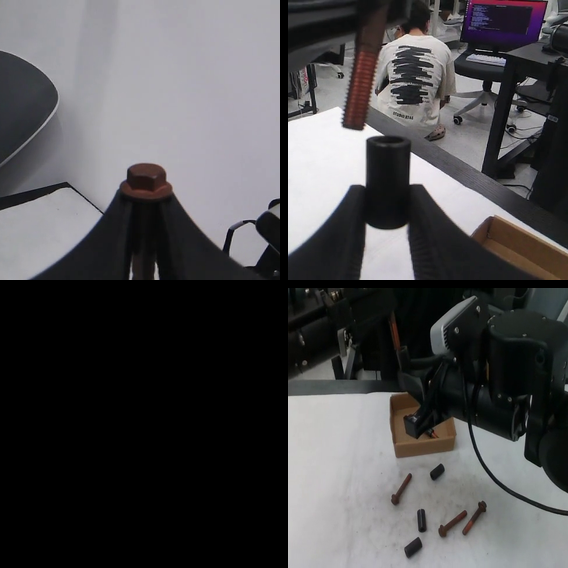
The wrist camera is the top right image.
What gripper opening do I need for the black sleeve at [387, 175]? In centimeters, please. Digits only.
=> 1.7
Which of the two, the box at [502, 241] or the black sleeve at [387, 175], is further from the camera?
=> box
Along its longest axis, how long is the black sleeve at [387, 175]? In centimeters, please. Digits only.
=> 3.6
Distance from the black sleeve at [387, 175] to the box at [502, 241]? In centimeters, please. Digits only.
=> 37.8
